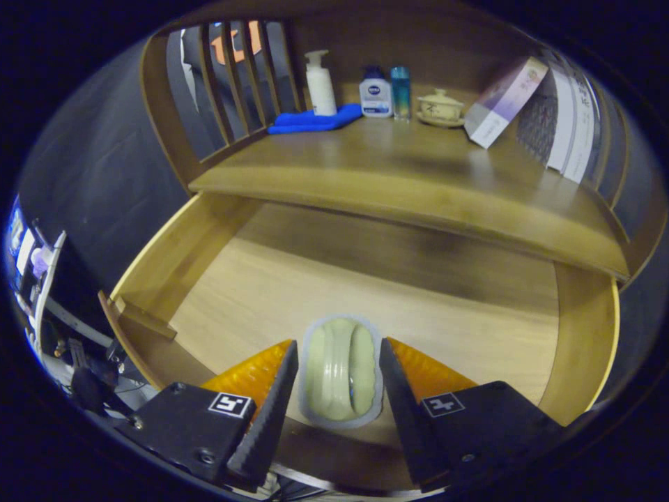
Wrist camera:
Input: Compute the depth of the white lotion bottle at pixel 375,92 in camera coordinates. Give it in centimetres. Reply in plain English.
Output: From the lens, the white lotion bottle at pixel 375,92 is about 31 centimeters away.
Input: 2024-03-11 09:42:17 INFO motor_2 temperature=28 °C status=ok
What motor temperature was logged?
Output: 28 °C
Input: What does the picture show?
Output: A gripper with orange-backed fingers is at a pale green handle-like object by an open, empty wooden drawer, with bottles and other items on the shelf above.
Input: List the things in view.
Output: A gripper, an open wooden drawer, a pale green handle-like object, bottles, a blue cloth, a small lidded pot on a saucer and boxes.
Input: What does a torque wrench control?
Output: How tightly a fastener is turned
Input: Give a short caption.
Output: Gripper at an open wooden drawer
